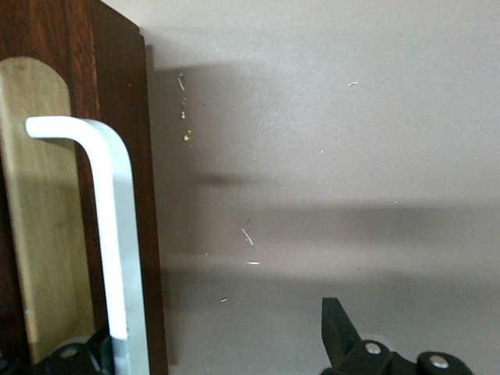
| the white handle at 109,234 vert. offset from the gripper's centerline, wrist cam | Up 5.0 centimeters |
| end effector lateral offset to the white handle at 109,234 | Left 4.4 centimeters |
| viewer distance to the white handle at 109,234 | 11.4 centimeters |
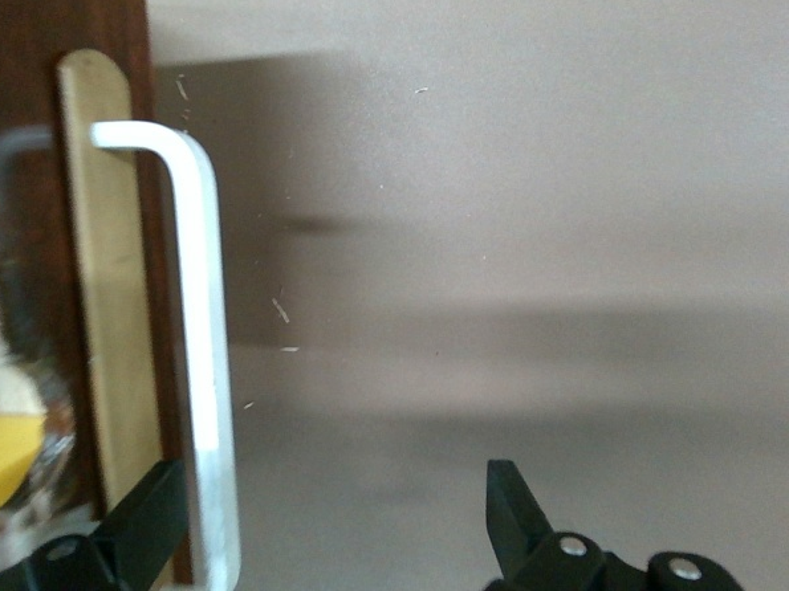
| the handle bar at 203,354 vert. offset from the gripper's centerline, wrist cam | Up 4.0 centimeters |
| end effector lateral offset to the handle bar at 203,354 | Left 3.9 centimeters |
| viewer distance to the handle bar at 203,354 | 15.4 centimeters |
